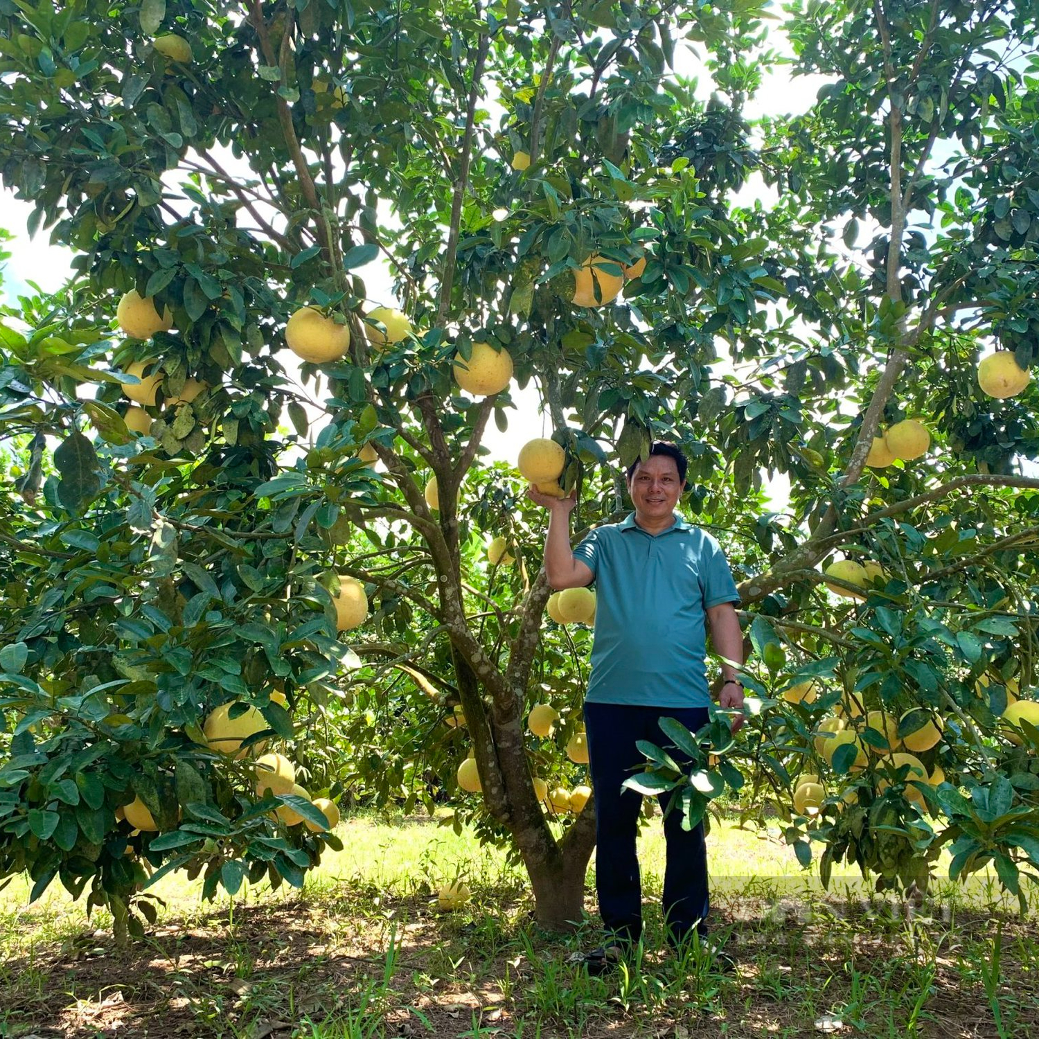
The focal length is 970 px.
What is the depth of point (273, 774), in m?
2.303
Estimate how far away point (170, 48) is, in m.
2.385
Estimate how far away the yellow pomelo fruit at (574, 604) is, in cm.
315.6
